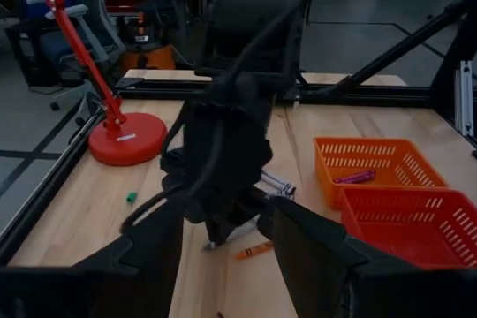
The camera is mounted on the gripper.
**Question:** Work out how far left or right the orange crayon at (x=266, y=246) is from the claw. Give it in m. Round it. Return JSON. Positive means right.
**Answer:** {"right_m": 0.07}

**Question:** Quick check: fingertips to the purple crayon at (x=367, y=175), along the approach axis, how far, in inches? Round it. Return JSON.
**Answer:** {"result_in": 13}

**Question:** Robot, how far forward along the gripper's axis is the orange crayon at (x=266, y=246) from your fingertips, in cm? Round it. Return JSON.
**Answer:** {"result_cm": 21}

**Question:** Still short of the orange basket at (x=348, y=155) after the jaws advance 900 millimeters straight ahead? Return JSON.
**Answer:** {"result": false}

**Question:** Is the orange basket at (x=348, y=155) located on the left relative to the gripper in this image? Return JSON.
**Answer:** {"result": false}

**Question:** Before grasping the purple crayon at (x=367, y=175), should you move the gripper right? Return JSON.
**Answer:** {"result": true}

